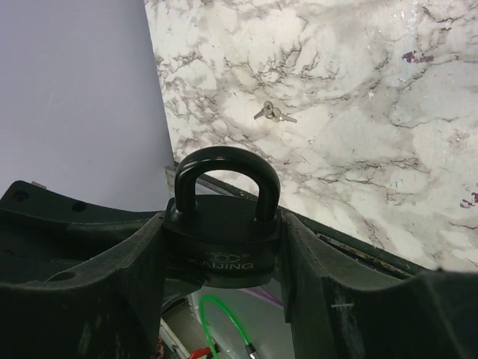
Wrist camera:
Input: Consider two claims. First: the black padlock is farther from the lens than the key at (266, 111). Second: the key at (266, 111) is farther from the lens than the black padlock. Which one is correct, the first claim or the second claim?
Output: the second claim
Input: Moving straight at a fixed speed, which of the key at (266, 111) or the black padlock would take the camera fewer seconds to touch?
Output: the black padlock
